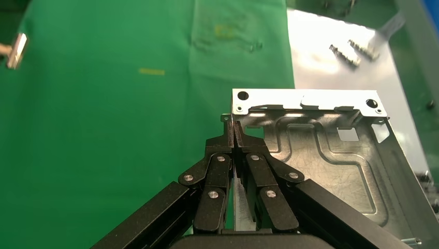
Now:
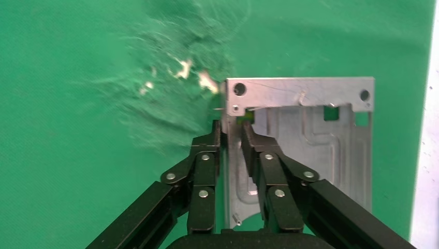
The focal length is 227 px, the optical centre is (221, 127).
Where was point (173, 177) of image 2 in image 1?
on the gripper
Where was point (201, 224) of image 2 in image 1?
on the gripper
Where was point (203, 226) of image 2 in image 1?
on the gripper
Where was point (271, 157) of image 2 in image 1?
on the gripper
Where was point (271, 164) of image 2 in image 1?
on the gripper
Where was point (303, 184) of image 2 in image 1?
on the gripper
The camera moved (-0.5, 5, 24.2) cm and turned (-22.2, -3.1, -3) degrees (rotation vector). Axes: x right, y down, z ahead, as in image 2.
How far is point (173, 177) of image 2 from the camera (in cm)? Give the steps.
Same point in image 1: it moves with the camera, so can't triangulate
Depth ≈ 9.7 cm
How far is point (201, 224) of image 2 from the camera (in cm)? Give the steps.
Same point in image 1: it moves with the camera, so can't triangulate
Depth ≈ 7.2 cm
